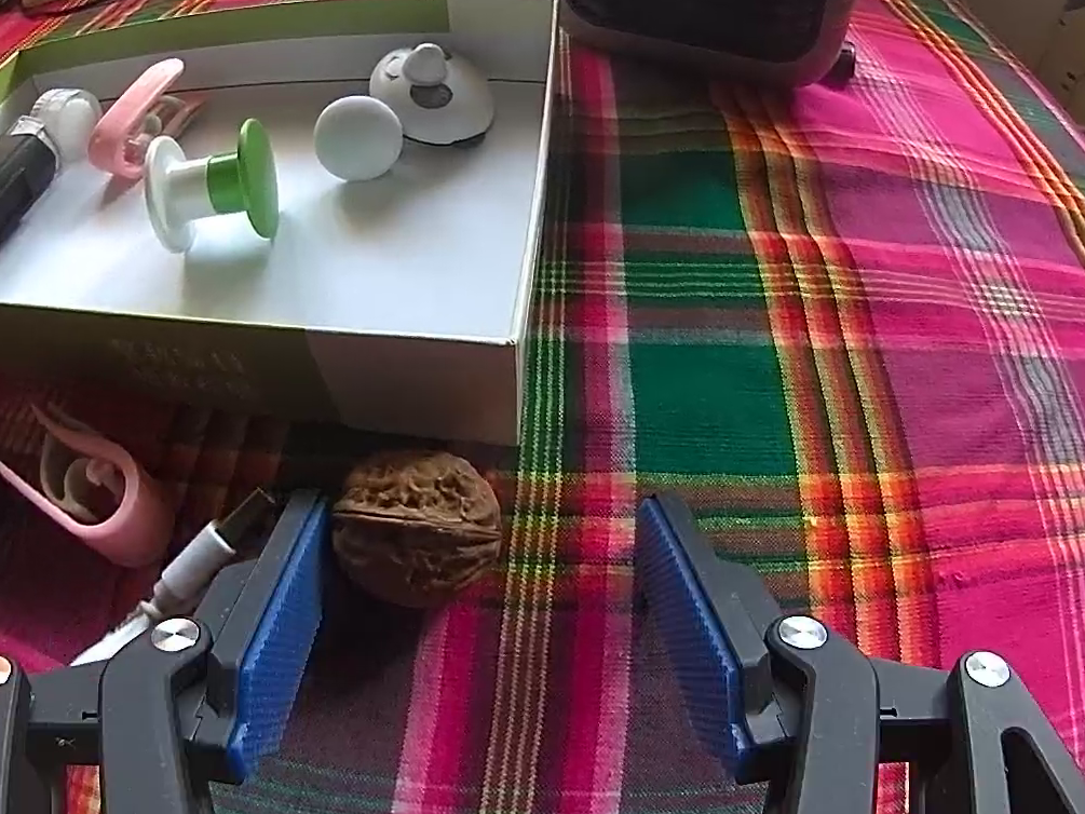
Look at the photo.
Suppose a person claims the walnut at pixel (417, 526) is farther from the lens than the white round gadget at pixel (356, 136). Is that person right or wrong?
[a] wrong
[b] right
[a]
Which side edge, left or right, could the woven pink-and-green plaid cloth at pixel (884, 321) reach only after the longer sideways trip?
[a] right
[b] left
[b]
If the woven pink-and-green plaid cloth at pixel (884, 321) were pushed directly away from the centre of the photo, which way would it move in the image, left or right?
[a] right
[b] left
[a]
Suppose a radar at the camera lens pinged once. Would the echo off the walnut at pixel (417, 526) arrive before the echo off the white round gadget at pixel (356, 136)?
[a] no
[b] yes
[b]
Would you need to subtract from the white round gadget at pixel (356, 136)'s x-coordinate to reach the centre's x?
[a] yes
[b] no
[b]
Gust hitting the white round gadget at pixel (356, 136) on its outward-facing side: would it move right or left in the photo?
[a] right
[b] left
[a]
